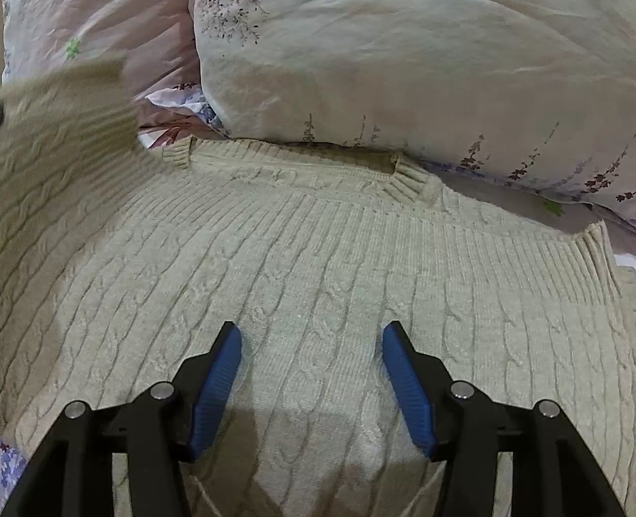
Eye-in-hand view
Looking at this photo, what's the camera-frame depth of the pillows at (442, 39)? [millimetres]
About 127 mm
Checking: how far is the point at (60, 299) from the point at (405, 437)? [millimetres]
About 165 mm
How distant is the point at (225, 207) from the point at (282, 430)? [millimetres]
About 130 mm
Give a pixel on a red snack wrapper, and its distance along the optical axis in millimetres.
No red snack wrapper in this image
